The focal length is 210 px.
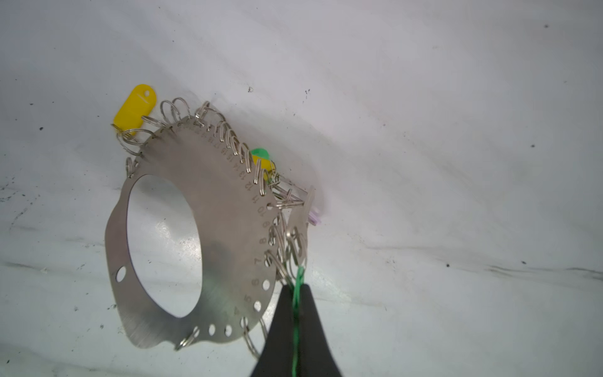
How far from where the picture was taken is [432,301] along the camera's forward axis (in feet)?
0.608

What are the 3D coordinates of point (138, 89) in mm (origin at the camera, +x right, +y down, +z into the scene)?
(-139, -74, 189)

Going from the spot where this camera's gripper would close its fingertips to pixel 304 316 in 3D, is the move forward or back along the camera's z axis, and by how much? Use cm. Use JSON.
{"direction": "back", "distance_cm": 2.2}

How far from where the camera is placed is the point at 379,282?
187 millimetres

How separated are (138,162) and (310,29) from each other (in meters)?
0.184

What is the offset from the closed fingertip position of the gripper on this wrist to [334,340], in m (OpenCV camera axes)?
(0.039, 0.088, 0.098)

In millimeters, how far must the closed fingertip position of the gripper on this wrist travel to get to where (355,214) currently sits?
108

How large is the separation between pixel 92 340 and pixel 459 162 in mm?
374

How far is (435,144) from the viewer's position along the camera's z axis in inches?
7.02

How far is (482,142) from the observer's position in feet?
0.578

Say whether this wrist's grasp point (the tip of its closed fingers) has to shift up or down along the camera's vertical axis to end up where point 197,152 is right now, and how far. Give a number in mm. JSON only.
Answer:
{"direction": "up", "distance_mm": 68}

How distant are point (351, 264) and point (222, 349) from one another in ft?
0.471

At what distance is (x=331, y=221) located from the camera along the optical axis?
7.34 inches

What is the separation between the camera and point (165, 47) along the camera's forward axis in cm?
18.6

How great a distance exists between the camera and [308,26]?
17.9cm

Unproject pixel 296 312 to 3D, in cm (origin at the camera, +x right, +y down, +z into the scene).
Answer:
(0.1, 4.5, 7.6)

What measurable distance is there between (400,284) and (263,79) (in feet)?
0.679

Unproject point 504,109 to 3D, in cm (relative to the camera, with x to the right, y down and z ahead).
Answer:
(17.5, -5.3, 17.4)

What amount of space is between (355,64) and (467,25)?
95 mm

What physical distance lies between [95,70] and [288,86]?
0.580ft

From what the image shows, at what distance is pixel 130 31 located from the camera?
18.7 cm

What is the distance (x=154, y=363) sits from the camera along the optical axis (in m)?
0.203
